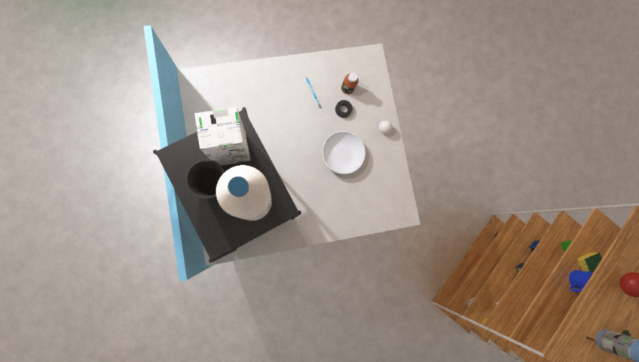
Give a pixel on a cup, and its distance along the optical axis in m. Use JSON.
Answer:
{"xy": [203, 178], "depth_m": 0.850}

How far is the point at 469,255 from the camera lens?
216.7cm

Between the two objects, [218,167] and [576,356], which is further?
[576,356]

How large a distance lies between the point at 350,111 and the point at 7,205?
1.864 metres

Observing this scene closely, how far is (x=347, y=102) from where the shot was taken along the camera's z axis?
1.387m

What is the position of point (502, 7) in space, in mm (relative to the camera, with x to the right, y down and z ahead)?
(1182, -1119, 2411)

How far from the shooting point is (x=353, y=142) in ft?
4.520

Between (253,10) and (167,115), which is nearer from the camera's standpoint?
(167,115)

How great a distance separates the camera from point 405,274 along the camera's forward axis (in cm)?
212.3

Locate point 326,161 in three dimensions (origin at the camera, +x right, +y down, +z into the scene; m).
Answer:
(0.026, -0.069, 1.344)

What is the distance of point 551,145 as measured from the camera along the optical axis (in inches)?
91.49

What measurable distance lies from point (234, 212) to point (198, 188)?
0.808ft

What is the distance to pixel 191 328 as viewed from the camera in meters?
1.966

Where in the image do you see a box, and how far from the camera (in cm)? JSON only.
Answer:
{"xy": [222, 136], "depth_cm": 68.3}

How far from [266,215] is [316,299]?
1329 millimetres

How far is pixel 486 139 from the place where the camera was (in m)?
2.281

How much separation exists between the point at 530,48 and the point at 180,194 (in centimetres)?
243.5

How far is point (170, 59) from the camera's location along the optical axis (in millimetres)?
1277

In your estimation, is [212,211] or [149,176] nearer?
[212,211]

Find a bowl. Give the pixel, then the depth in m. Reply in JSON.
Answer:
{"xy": [343, 152], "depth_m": 1.377}
